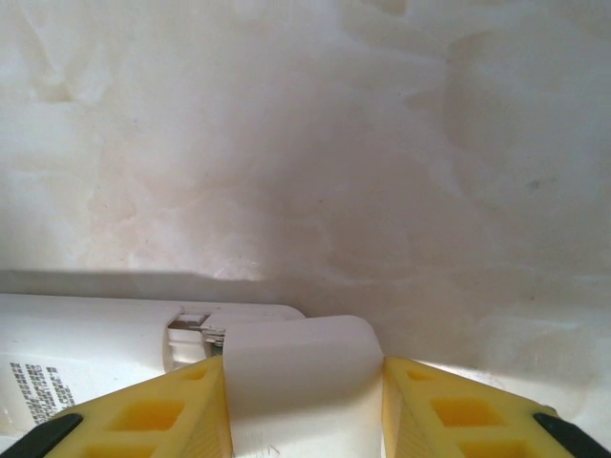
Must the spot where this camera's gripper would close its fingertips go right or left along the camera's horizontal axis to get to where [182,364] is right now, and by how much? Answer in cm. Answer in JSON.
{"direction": "left", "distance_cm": 3.3}

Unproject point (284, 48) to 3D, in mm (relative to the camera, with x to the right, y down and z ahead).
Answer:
(-5, -41, 83)

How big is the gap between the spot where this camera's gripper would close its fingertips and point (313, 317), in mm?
16

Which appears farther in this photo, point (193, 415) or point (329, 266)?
point (329, 266)

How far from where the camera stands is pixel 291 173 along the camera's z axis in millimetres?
92

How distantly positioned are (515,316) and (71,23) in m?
0.13

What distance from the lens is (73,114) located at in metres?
0.10

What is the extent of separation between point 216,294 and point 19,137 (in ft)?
0.24

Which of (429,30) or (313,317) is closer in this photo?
(429,30)

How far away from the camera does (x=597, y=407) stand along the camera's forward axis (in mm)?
92

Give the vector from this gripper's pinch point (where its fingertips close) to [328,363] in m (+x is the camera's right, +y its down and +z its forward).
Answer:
(0.004, -0.007, -0.011)

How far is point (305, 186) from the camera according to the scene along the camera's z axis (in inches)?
3.61

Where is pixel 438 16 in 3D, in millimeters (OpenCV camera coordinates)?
(26, -43, 74)

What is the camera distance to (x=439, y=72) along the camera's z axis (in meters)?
0.08

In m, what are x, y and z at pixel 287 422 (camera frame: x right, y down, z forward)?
(-0.004, 0.043, 0.084)

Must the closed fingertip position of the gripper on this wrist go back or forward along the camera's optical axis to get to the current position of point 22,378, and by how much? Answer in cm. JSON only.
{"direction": "forward", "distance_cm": 2.1}

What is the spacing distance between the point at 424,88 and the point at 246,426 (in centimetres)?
8.4

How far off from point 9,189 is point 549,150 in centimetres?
14.7

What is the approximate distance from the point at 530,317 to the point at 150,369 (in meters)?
0.10

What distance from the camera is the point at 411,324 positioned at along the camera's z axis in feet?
0.32

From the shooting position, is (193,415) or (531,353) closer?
(193,415)

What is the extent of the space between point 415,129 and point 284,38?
3.5cm

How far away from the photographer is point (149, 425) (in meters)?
0.07

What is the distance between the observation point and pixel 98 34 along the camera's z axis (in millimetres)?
92

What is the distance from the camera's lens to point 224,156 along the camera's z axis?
94 mm
